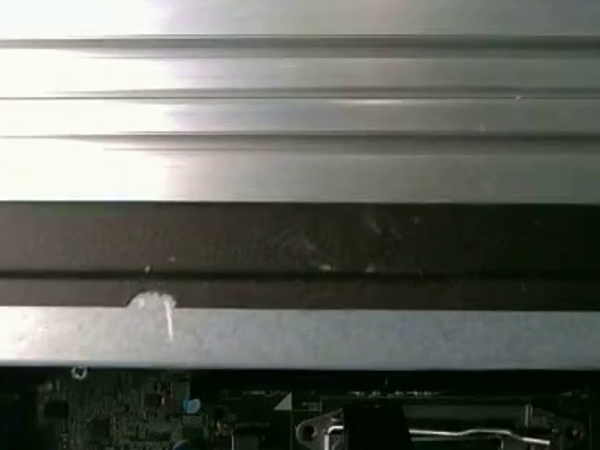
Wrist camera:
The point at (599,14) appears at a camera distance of 24 centimetres.
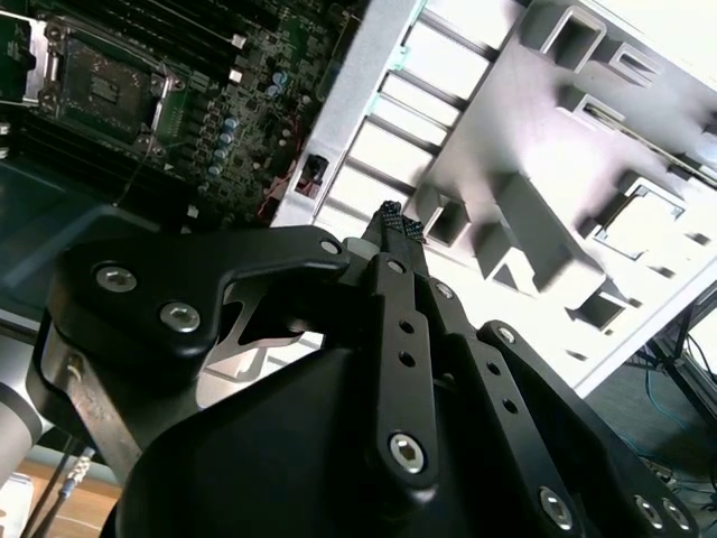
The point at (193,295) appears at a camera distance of 8 centimetres.
